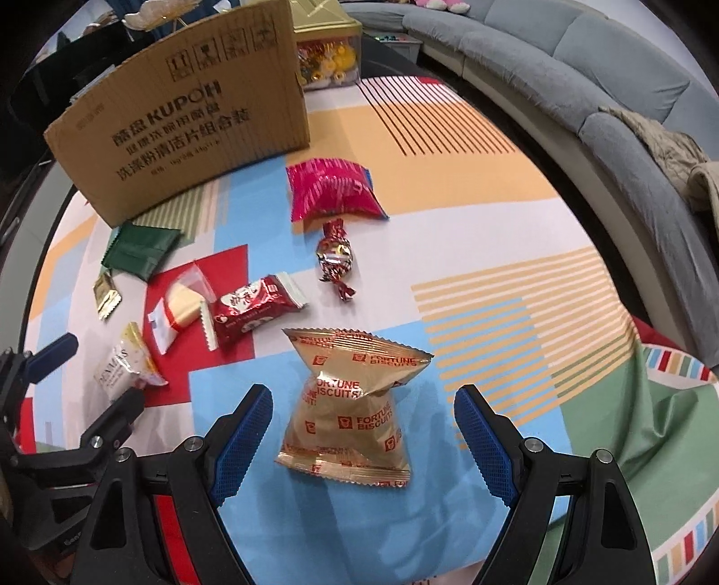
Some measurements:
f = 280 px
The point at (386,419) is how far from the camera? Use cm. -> 11.1 cm
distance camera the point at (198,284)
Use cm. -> 16.3 cm
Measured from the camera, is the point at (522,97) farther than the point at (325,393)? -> yep
